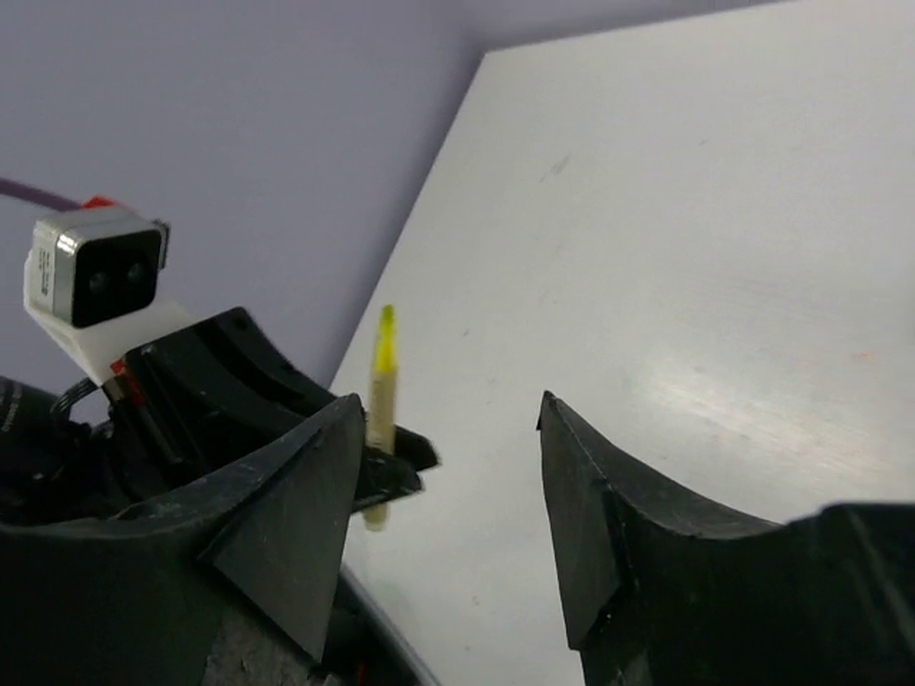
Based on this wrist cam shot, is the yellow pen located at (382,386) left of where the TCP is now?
yes
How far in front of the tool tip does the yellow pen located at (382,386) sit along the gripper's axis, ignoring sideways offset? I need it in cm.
4.2 centimetres ahead.
